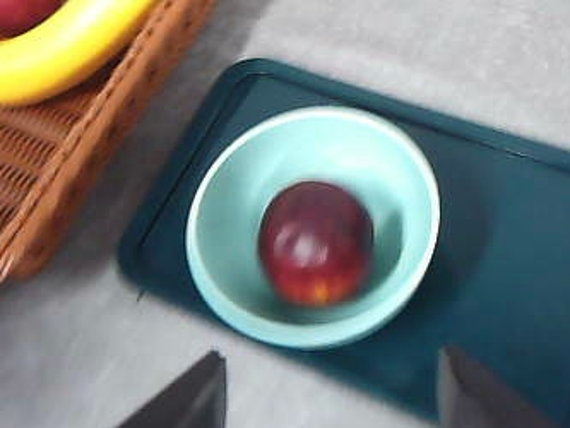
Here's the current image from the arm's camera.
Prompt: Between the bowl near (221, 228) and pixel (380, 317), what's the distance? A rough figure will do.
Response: 98 mm

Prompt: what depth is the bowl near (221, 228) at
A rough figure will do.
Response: 389 mm

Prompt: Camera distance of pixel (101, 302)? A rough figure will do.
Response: 438 mm

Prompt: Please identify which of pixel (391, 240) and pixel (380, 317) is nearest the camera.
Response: pixel (380, 317)

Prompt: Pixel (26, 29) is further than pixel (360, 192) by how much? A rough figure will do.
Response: 85 mm

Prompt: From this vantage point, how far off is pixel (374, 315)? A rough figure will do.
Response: 338 mm

